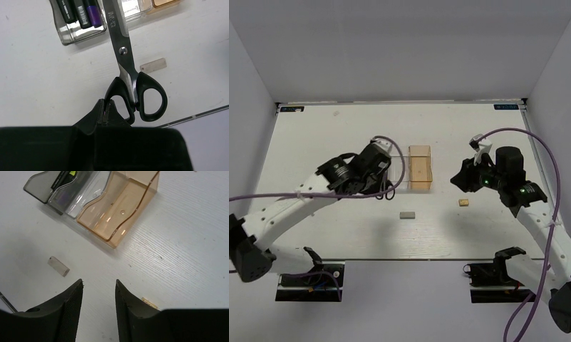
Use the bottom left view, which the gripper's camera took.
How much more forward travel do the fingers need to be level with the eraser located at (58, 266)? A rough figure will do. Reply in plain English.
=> For the fingertips to be even with the eraser located at (58, 266), the arm must advance 5 in.
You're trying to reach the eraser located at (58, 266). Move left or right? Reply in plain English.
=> From the hand's current position, the eraser located at (58, 266) is to the left.
